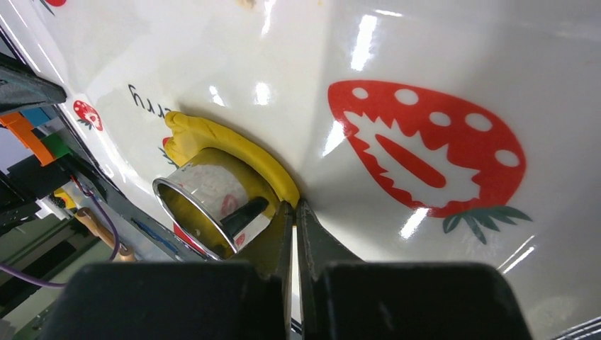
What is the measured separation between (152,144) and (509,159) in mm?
219

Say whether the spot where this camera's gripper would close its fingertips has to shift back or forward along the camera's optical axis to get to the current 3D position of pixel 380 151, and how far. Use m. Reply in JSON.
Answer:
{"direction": "back", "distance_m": 0.043}

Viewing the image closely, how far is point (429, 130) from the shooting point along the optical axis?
0.090 metres

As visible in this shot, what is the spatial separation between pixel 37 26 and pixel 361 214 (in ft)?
0.816

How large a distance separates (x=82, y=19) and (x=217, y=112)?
0.326ft

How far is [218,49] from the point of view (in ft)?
0.396

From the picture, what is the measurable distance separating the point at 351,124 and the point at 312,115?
0.016 m

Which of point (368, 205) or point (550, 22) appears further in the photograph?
point (368, 205)

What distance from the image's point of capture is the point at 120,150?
0.280 m

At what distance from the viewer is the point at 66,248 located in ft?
14.379

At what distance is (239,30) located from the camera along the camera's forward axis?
0.354ft

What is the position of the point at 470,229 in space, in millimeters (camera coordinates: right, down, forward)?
(59, 20, 105)

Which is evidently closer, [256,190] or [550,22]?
[550,22]

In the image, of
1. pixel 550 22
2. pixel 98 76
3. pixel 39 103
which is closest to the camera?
pixel 550 22

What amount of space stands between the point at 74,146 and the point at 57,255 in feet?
16.786

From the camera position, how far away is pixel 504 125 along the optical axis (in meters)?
0.077

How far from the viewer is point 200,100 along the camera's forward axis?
0.496ft

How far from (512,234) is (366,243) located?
0.062 metres

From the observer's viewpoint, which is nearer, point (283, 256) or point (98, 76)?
point (283, 256)

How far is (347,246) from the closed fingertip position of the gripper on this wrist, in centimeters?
3.5

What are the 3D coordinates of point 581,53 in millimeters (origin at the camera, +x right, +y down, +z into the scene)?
(56, -24, 61)

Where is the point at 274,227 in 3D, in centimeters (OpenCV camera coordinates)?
(-0.8, 1.9, 10.5)

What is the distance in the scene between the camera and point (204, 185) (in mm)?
145

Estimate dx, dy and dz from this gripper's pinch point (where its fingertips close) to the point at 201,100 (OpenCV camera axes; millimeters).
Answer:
(-47, -52, 1)

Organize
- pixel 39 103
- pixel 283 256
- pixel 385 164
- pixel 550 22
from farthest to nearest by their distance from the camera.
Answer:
pixel 39 103
pixel 385 164
pixel 283 256
pixel 550 22

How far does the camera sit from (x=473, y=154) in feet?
0.285

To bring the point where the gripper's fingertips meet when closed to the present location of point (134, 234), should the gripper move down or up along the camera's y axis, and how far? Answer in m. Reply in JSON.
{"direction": "down", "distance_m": 0.099}
